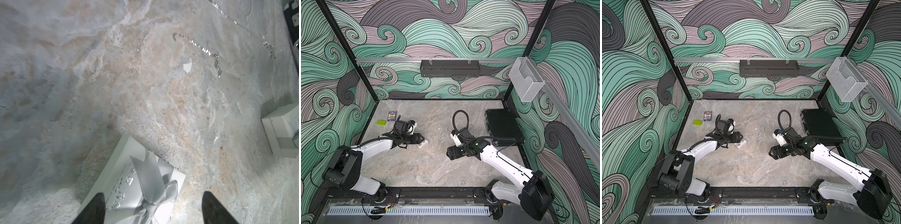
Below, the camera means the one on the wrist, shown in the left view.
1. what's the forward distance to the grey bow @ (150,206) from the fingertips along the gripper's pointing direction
17 millimetres
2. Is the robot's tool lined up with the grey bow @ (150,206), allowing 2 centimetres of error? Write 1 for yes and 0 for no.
0
